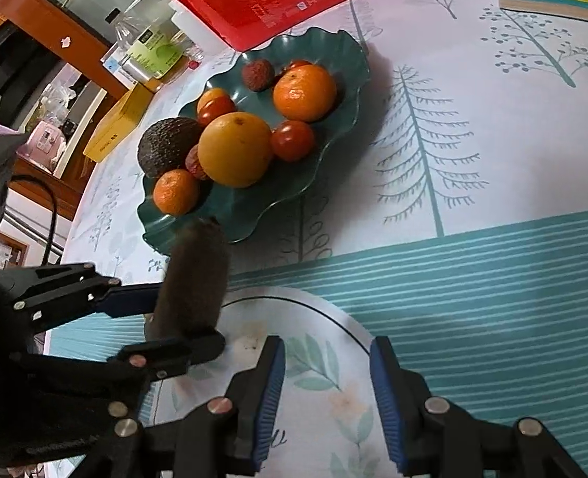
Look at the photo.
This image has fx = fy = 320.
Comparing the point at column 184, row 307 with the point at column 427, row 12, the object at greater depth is the point at column 427, row 12.
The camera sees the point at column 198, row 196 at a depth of 0.259 m.
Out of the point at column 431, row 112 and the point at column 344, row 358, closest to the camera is the point at column 344, row 358.
